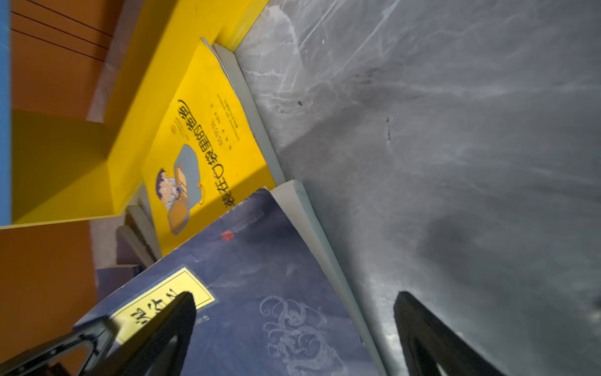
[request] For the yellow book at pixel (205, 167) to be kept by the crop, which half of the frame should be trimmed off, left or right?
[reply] right
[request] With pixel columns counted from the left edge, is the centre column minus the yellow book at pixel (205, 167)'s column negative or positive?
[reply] positive
